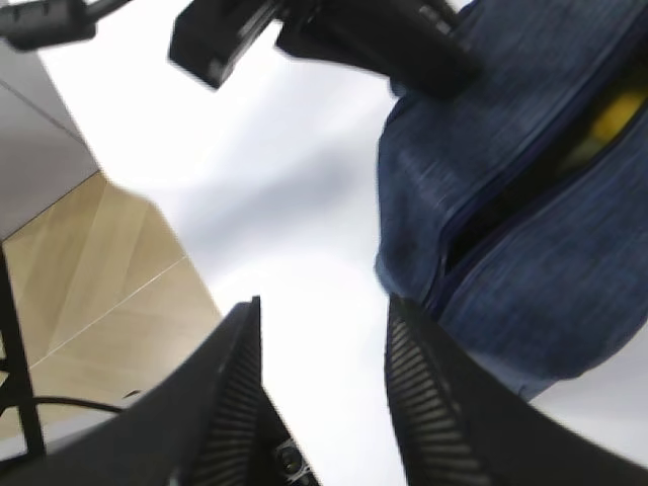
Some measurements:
Q1. How far the fingers are from the lemon at (618,115) in mm?
A1. 120 mm

